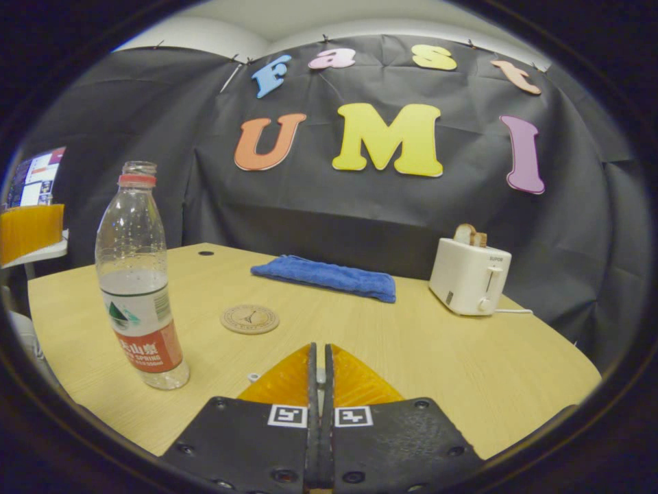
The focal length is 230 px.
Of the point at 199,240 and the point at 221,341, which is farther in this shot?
the point at 199,240

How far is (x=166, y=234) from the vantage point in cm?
76.7

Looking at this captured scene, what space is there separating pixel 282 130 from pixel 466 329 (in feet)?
3.10

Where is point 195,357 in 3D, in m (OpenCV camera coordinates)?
(-0.157, 0.147, 0.190)

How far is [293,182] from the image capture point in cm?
74.2

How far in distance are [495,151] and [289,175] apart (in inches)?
28.23

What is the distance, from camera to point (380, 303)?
0.45 metres

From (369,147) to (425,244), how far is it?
0.40 metres

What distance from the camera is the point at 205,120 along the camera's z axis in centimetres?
80.6

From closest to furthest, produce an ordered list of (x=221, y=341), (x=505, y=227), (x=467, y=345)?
(x=221, y=341) → (x=467, y=345) → (x=505, y=227)

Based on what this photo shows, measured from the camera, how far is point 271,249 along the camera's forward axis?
78.8 centimetres

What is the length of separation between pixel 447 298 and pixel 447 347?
19.4 cm

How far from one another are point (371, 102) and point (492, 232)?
0.66 m

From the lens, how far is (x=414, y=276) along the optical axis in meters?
0.66

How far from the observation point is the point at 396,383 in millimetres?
194

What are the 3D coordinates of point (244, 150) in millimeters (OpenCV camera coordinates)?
(-357, -469, 799)

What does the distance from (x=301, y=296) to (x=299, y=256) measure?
32.5 cm

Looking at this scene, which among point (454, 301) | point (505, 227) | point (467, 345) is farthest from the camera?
point (505, 227)

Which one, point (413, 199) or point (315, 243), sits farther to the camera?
point (315, 243)

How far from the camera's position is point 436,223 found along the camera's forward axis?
1.960 feet

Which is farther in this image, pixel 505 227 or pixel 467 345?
pixel 505 227

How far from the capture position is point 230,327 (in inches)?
10.70

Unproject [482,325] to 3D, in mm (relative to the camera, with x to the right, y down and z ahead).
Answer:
(319, 181, 343)
